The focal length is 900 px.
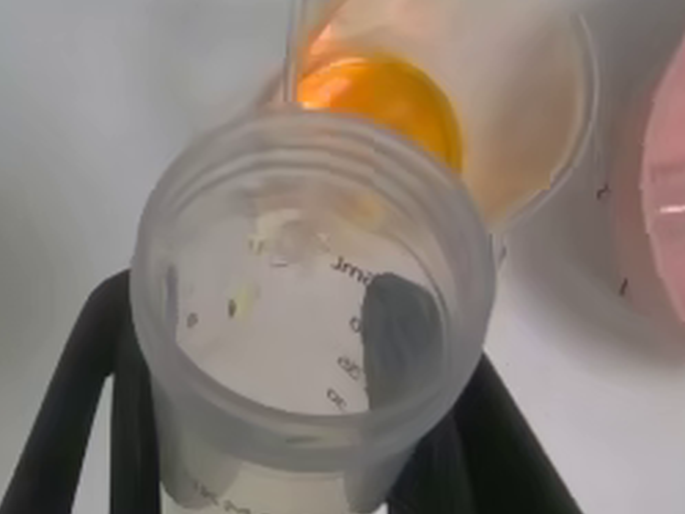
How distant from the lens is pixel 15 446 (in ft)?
1.001

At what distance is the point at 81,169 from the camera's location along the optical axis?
0.317 metres

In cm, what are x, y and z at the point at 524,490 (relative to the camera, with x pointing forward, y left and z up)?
(8.9, -1.7, -2.3)

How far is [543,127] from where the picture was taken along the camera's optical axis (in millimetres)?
352

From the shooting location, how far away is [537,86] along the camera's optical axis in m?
0.352

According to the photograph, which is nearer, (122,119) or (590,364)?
(122,119)

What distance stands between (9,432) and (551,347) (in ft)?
0.663

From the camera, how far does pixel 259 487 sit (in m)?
0.095

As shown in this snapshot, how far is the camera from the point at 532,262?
34.7 cm

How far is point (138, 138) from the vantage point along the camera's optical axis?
322mm

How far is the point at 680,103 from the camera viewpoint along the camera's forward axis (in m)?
0.342

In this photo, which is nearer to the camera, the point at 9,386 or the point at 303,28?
the point at 9,386

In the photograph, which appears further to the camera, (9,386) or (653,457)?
(653,457)

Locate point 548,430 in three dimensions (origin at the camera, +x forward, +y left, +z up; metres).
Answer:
(0.345, -0.075, -0.065)

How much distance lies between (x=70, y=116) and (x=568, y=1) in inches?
7.42

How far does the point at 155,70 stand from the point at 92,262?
74 mm

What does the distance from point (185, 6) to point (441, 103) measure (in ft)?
0.327
